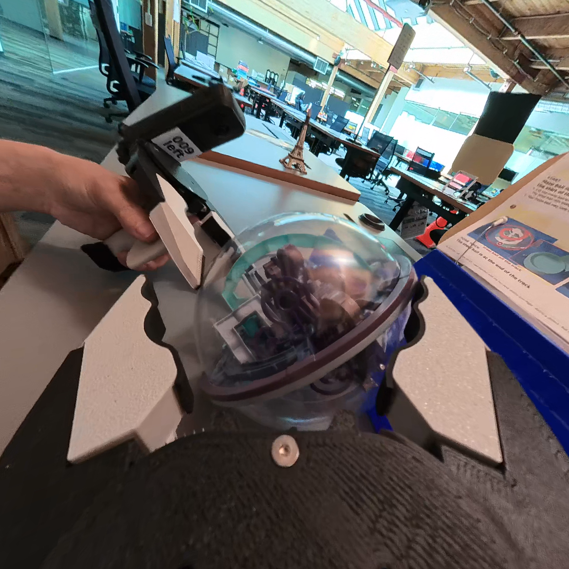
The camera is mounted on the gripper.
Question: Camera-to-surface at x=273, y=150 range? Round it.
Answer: ~98 centimetres

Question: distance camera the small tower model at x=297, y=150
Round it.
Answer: ~80 centimetres

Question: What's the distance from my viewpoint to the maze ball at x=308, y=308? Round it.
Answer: ~11 centimetres

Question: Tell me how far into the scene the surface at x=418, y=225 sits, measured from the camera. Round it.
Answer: ~263 centimetres

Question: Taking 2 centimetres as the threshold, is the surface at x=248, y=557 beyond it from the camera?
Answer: yes

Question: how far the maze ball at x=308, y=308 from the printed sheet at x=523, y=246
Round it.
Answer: ~39 centimetres

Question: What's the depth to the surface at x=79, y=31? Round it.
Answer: ~424 centimetres

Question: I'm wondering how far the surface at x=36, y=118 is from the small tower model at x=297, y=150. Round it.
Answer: ~303 centimetres

